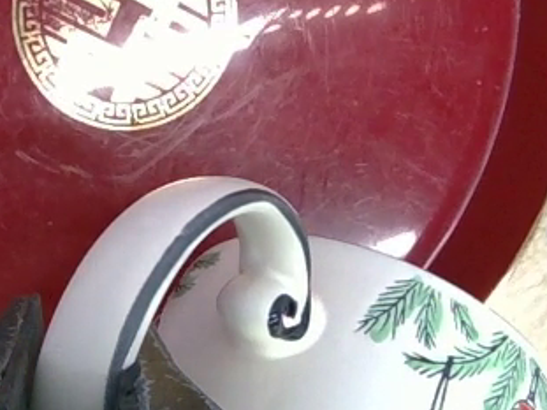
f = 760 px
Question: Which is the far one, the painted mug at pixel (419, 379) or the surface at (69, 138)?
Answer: The surface at (69, 138) is more distant.

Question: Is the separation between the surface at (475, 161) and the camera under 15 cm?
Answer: no

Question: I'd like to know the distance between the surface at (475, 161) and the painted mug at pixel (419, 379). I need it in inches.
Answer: About 5.7 in apart.

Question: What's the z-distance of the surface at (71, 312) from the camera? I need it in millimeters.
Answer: 109 mm, roughly.

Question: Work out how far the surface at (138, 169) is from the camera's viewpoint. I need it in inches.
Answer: Depth: 9.3 in.

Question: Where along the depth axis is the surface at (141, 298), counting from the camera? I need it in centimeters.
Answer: Roughly 11.0 cm.

